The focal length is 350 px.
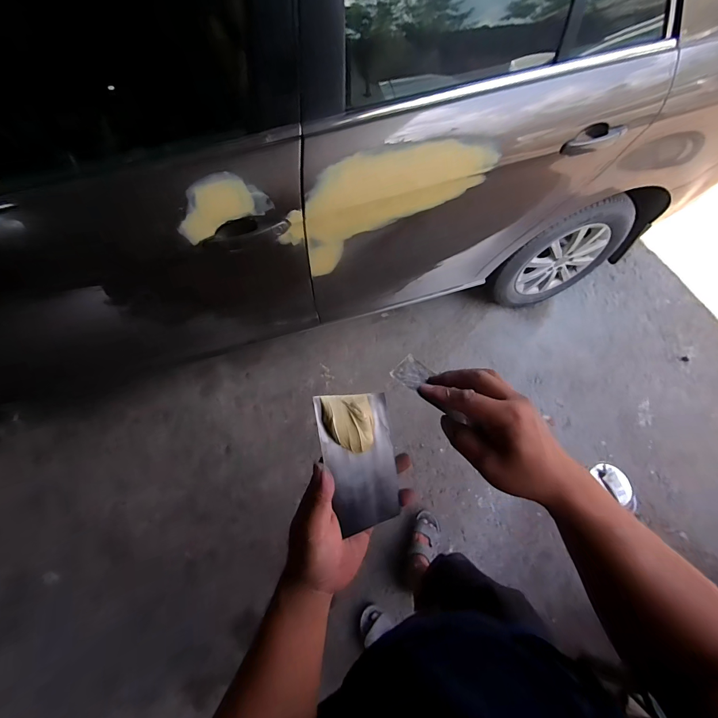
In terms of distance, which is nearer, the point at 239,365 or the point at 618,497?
the point at 618,497

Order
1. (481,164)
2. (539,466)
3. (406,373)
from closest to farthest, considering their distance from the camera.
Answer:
(539,466) → (406,373) → (481,164)

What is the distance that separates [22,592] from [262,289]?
4.129 ft

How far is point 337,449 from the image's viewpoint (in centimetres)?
32.2

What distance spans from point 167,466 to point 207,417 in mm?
232

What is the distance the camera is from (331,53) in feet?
2.31

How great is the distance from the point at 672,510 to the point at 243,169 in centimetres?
184.4

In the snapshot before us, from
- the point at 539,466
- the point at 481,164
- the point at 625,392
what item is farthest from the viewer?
the point at 625,392

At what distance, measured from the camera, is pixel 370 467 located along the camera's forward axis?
1.110 ft

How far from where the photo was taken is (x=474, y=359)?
5.413ft

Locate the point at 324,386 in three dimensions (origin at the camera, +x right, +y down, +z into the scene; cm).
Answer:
(-15.1, 12.3, 154.5)

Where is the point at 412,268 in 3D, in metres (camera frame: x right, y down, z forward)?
(0.190, -0.321, 1.251)

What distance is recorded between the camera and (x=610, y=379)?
5.225ft

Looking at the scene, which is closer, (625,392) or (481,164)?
(481,164)

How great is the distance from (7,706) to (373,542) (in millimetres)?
1147

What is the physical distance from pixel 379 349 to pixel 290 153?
1.00 meters

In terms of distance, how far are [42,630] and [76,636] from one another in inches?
3.88

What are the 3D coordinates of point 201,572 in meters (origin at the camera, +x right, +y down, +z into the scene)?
(-0.571, 0.771, 1.271)

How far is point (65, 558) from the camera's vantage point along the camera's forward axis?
120.7 cm

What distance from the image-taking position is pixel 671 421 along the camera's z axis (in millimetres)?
1496

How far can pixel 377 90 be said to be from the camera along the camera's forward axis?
2.09 meters

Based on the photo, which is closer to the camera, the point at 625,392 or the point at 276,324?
the point at 276,324

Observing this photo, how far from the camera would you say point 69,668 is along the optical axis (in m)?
1.09
